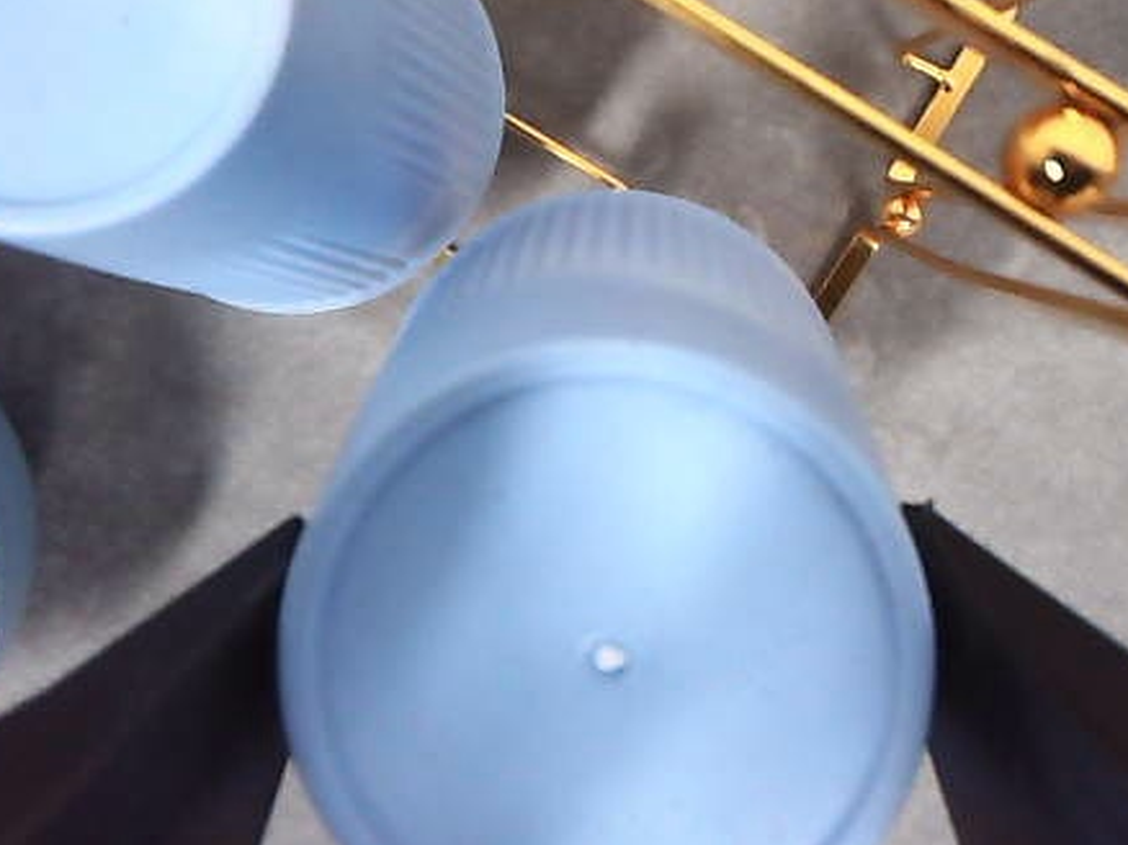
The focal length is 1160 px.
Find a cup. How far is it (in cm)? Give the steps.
Location: (609, 614)
Endpoints: (302, 544), (910, 544)
Span in the image = 910 − 302 = 608 px
True span ≈ 5.2 cm
Depth = focal length × true span / span in the image = 1160 × 5.2 / 608 = 9.9 cm
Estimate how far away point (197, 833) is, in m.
0.093
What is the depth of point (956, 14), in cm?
10.4
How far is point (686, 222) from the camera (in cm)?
13.4
